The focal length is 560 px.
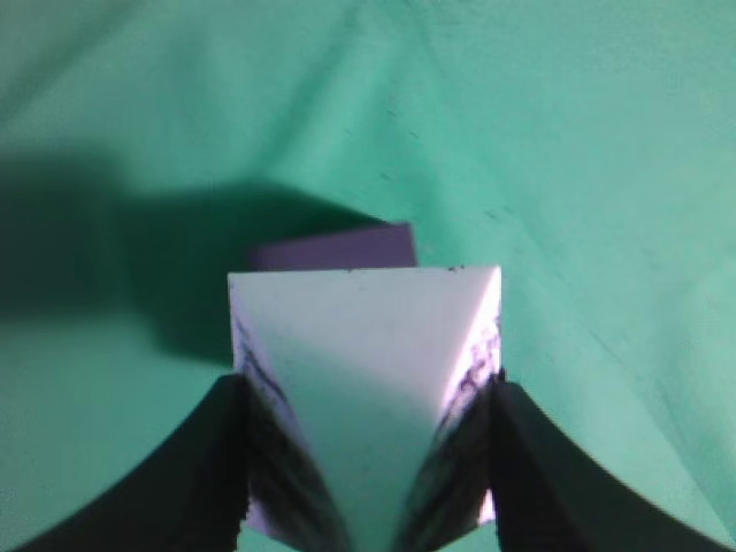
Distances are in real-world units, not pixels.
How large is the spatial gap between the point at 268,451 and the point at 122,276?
0.575 ft

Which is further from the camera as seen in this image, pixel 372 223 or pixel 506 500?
pixel 372 223

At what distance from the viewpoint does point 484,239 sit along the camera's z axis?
0.260m

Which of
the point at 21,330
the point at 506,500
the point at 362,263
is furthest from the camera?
the point at 21,330

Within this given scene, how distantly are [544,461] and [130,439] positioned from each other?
217 mm

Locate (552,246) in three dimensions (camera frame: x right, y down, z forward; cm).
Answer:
(8.4, -0.4, 26.2)

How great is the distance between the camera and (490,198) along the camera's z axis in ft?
0.855

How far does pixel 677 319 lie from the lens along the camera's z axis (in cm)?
26.6

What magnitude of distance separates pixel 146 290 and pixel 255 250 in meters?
0.051

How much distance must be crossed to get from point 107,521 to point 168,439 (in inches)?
0.82

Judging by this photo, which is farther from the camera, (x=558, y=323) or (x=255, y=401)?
(x=558, y=323)

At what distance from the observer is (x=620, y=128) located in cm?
26.5

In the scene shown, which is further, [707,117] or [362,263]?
[707,117]

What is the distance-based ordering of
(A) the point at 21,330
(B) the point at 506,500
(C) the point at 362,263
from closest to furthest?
(B) the point at 506,500, (C) the point at 362,263, (A) the point at 21,330

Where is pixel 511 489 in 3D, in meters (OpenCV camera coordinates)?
(0.023, 0.039, 0.094)

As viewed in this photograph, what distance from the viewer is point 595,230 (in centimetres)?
26.4

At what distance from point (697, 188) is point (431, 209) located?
0.416 feet

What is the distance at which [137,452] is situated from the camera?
249 mm

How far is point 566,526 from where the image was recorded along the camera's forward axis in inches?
2.78

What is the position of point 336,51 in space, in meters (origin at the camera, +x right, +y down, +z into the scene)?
(-0.016, -0.093, 0.259)

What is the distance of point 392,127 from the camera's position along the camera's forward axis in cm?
25.8

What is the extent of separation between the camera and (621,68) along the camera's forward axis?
0.873 feet

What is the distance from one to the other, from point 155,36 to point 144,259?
0.328 feet
